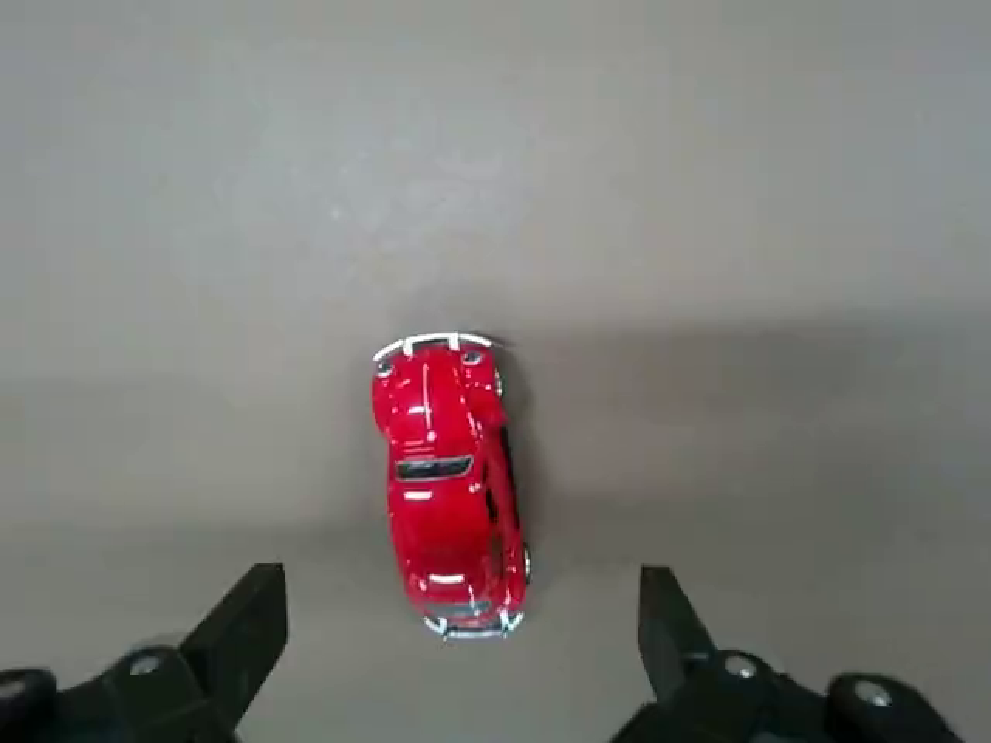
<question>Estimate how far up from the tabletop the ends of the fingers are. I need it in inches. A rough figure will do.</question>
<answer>3 inches</answer>
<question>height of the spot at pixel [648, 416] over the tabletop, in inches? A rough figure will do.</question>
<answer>0 inches</answer>
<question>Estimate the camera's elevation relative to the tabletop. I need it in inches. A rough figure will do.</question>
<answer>9 inches</answer>
